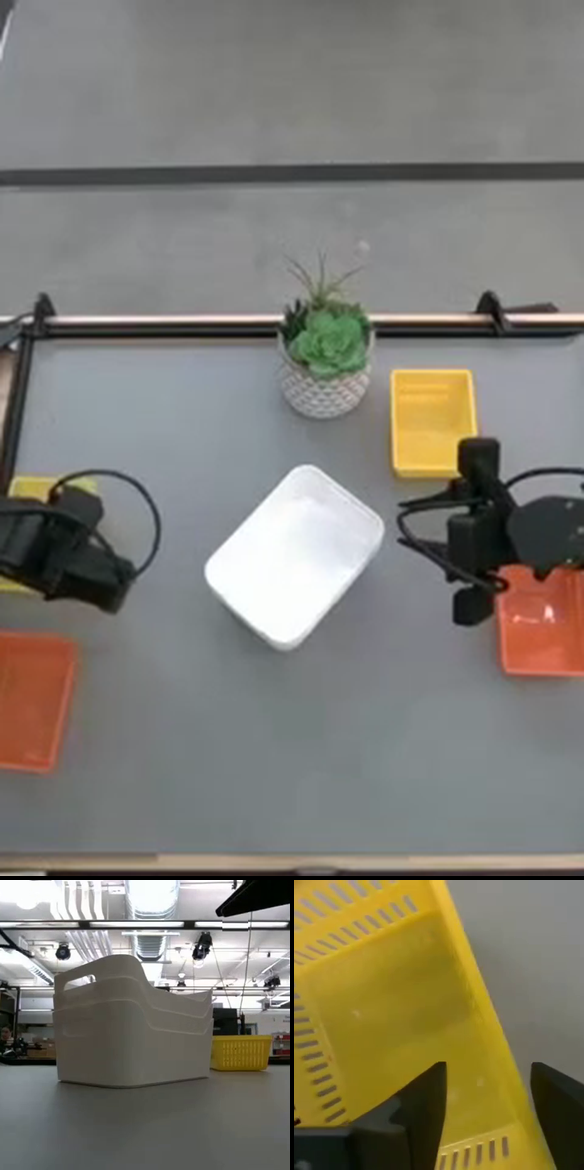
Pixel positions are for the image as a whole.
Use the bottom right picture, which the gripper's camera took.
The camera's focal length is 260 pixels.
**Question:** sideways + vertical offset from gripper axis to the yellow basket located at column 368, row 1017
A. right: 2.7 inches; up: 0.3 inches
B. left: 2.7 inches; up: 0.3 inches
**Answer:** B

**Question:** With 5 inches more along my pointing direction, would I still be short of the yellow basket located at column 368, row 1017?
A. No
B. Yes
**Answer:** A

